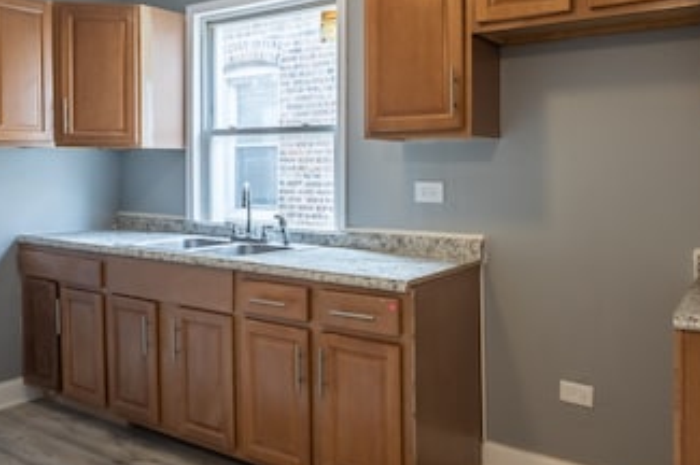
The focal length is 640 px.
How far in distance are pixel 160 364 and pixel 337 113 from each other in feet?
4.88

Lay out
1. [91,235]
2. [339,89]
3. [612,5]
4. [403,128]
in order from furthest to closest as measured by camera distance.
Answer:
1. [91,235]
2. [339,89]
3. [403,128]
4. [612,5]

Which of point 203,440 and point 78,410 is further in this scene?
point 78,410

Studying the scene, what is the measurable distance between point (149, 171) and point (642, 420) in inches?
121

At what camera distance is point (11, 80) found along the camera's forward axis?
325cm

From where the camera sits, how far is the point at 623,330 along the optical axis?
2497 mm

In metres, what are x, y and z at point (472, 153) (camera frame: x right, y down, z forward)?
(0.54, -0.35, 2.78)

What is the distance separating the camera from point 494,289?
9.10 feet

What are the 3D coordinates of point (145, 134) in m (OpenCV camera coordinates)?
(-1.15, -0.56, 3.57)

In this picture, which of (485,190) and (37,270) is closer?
(485,190)

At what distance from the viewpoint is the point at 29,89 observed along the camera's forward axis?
333 cm

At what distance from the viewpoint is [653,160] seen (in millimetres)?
2389

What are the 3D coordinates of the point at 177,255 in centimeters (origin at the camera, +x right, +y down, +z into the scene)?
(-79, 10, 295)

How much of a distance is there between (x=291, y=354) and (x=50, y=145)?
6.21 ft

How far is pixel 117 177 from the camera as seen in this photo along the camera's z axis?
4.23 m

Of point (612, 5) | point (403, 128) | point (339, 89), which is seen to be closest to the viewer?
point (612, 5)

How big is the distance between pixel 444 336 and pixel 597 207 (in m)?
0.79

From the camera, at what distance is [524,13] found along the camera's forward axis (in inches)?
90.4

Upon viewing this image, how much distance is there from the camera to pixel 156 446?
3.16 m

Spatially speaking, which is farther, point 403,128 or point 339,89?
point 339,89

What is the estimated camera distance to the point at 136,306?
10.4ft

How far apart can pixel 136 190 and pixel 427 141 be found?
218cm

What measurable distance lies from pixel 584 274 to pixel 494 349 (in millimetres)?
519
